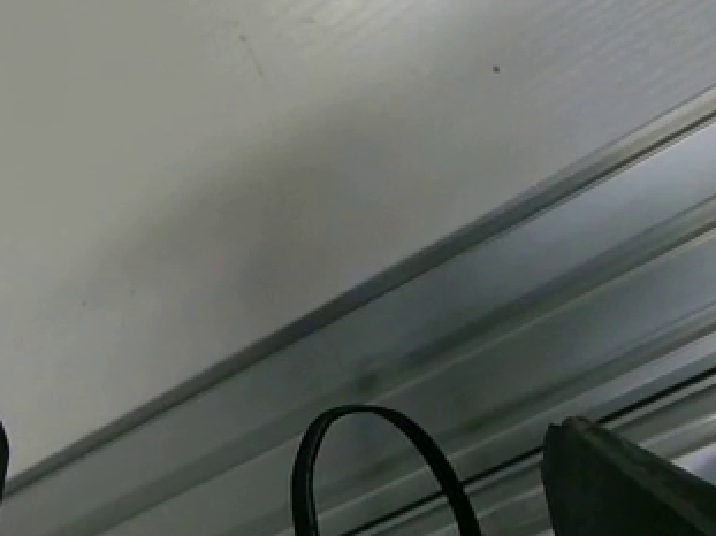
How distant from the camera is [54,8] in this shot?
254 mm

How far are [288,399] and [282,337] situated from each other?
0.024 meters

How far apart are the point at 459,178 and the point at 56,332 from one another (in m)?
0.137

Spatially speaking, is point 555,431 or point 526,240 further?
point 526,240

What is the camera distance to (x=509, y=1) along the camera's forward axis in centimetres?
24.2

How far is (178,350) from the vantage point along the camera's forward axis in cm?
28.3

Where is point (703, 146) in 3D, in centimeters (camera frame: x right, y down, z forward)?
(9.5, -3.3, 25.7)

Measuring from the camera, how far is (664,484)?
0.355 feet

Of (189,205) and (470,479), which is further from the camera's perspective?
(470,479)

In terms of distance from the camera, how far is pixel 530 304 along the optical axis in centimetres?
27.6

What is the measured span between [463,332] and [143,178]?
0.353 ft

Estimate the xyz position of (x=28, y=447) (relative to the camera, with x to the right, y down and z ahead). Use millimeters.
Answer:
(-113, 62, 301)

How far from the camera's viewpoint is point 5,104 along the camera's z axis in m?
0.264

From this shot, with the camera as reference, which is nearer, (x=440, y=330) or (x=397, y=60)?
(x=397, y=60)

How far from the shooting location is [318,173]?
26.1 centimetres

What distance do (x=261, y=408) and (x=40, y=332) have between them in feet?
0.249

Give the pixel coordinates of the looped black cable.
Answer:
[305,514]

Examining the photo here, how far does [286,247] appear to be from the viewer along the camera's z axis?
26.9cm
